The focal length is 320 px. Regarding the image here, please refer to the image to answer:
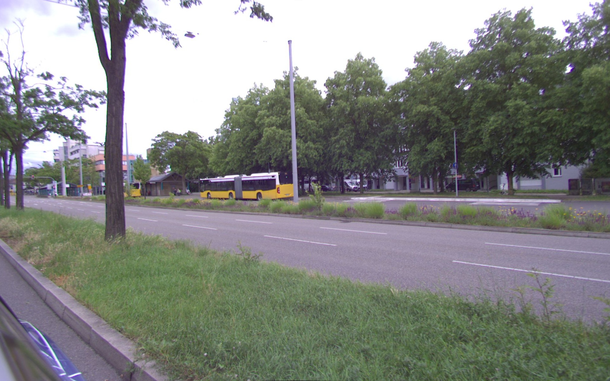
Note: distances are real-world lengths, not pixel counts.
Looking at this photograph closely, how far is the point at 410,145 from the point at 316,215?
21642mm

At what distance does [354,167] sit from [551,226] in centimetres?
2452

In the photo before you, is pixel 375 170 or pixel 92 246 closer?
pixel 92 246

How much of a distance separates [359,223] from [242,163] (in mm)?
30794

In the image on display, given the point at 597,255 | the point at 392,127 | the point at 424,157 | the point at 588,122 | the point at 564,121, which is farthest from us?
the point at 392,127

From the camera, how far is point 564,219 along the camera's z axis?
10.9 m

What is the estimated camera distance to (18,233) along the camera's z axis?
10.4 metres

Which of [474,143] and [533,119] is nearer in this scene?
[533,119]

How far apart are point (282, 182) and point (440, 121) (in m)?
16.4

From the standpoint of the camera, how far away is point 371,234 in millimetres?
11597

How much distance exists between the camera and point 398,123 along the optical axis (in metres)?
32.4

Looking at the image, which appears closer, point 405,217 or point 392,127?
point 405,217

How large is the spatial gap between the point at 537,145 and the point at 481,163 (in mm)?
6966

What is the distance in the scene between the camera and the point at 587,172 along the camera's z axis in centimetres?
3451

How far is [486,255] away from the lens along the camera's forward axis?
7.41m

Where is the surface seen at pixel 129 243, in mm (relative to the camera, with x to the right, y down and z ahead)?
(-4512, 1404, 8373)

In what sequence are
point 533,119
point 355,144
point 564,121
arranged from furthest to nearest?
point 355,144 → point 533,119 → point 564,121

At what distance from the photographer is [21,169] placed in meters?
21.7

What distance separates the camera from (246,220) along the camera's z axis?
18383 mm

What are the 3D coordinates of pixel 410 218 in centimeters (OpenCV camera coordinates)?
(483, 126, 1395)

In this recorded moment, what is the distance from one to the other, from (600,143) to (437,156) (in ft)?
36.0

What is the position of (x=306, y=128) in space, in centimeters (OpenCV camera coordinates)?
(64, -660, 3549)

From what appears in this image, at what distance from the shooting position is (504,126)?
81.3ft
